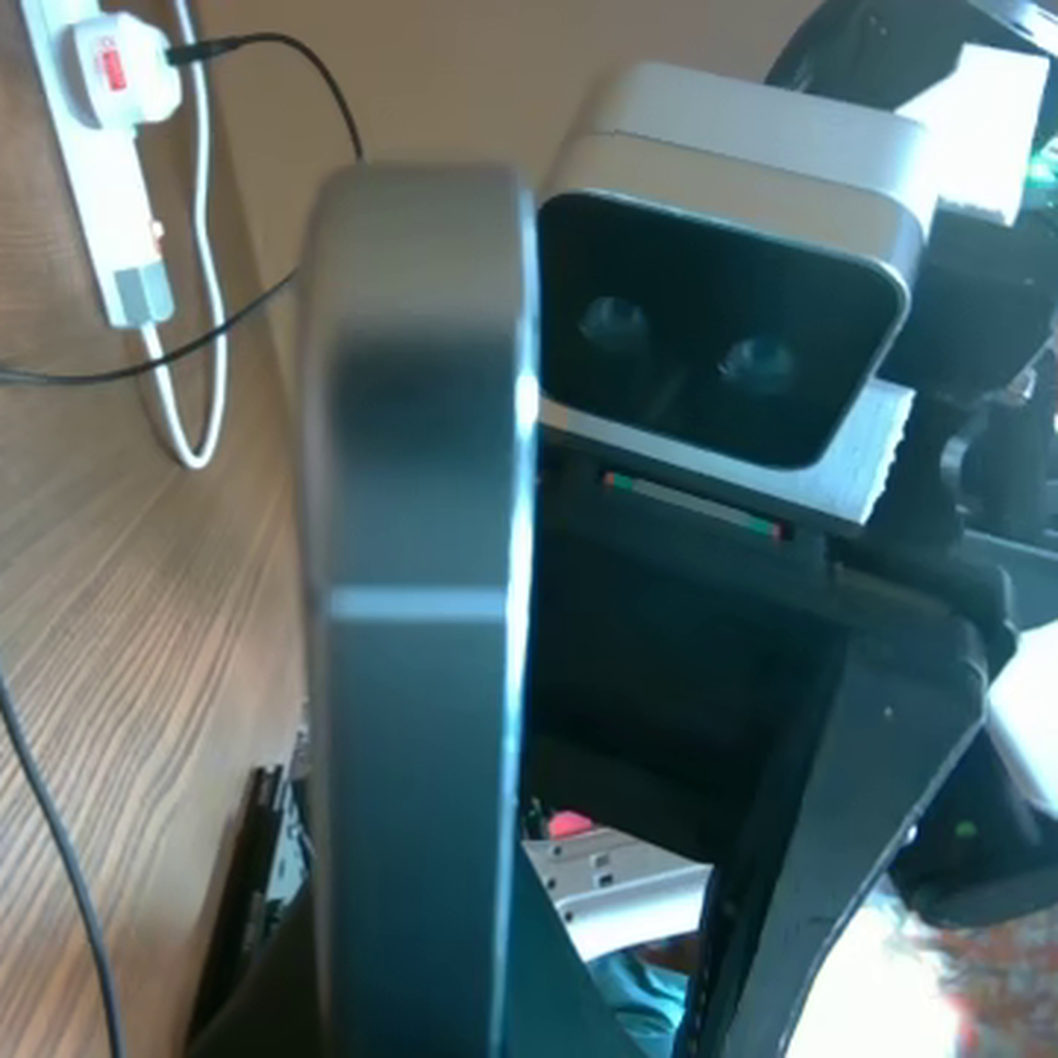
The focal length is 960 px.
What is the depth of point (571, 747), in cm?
17.3
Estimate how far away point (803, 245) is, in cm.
9.6
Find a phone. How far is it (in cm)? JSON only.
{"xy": [427, 530], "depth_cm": 4.9}
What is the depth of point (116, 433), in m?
0.496
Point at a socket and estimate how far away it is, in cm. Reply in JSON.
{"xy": [113, 148], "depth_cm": 48.1}
